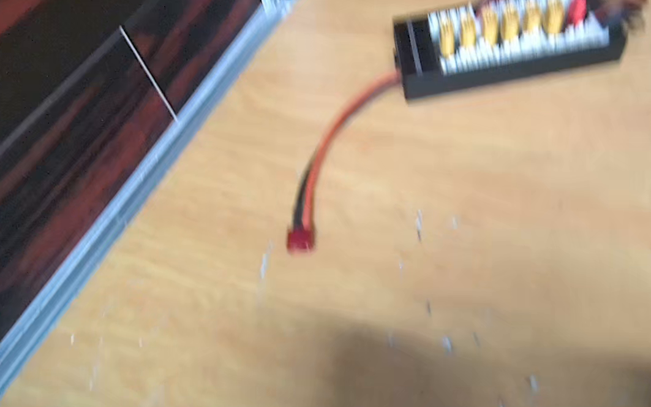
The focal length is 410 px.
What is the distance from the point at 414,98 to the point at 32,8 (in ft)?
0.800

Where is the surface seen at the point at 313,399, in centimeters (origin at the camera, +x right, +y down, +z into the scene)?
(-0.4, 8.1, 17.7)

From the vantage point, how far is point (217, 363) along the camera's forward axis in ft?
0.657

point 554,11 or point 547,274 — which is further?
point 554,11

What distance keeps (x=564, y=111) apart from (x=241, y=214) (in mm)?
202

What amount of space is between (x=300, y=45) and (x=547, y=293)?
0.847ft

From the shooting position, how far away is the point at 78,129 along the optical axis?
32.2 centimetres

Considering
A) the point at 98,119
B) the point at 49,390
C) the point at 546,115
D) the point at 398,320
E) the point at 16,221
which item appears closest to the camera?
the point at 398,320

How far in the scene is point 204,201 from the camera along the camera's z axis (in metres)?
0.267

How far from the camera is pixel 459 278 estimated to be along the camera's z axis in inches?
7.57

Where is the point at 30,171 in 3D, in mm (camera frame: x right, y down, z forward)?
(-190, -18, 297)

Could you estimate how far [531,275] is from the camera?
18.4cm

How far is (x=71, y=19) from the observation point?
1.009 ft

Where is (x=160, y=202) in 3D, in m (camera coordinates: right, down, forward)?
(-0.102, 0.001, 0.275)

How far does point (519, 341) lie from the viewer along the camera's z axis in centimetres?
16.8

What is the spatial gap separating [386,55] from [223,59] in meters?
0.197

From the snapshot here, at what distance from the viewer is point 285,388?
0.184m

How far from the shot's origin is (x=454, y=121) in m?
0.255

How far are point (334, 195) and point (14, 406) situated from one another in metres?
0.187

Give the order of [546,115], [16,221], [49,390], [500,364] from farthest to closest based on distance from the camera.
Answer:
[16,221], [546,115], [49,390], [500,364]

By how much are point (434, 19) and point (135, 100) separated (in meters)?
0.242

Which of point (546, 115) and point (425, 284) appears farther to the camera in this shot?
point (546, 115)

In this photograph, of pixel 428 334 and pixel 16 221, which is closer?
pixel 428 334
